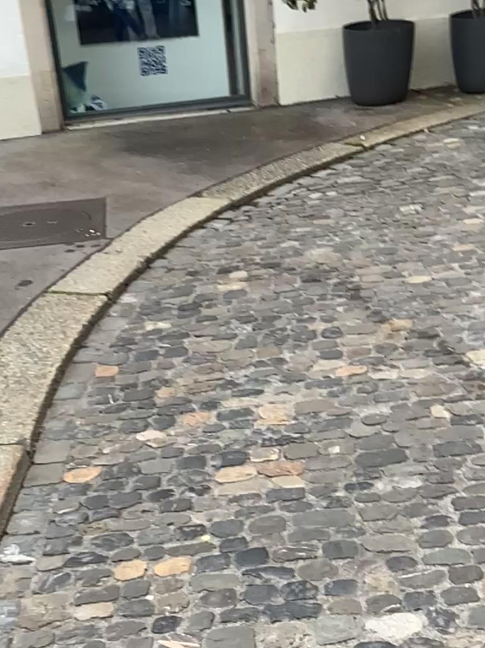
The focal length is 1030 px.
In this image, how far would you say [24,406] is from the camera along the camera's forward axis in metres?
3.59

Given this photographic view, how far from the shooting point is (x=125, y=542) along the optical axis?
2758 mm

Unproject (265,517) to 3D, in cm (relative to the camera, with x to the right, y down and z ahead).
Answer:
(6, 53, 279)

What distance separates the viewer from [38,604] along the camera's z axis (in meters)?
2.52

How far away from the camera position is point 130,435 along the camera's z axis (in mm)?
3361

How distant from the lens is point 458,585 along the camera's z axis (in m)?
2.40

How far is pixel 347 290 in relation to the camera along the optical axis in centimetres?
448

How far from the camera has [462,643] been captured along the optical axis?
220 cm

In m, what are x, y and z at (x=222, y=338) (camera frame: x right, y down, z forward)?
(-0.08, 0.06, 4.09)

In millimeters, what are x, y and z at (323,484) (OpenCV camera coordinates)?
(232, 457, 2924)

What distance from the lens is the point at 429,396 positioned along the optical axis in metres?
3.38

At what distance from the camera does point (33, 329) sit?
14.1ft
